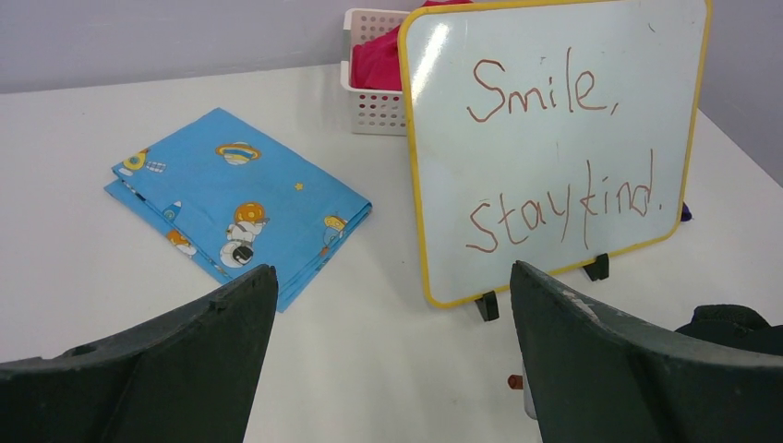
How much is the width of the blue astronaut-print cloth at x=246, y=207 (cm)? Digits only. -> 18.8
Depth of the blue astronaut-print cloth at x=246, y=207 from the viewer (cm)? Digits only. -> 48.1
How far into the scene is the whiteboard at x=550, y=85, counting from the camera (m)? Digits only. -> 0.373
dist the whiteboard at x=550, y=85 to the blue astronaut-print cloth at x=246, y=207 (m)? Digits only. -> 0.362
